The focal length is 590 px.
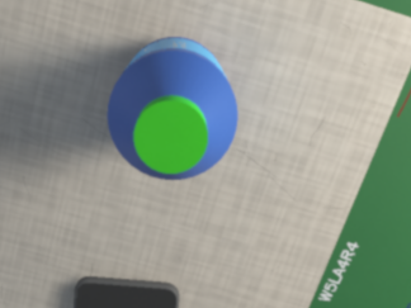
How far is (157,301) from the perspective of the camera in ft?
1.304

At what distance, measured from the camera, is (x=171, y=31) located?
0.362m

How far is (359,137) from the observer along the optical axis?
1.255ft

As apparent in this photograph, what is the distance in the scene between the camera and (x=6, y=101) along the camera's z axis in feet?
1.206

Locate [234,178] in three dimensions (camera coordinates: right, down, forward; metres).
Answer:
(0.018, 0.017, 0.386)

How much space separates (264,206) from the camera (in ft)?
1.286

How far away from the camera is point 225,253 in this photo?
399mm

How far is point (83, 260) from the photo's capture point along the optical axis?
39.7 centimetres

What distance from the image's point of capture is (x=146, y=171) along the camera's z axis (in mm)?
281

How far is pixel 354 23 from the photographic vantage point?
365 millimetres
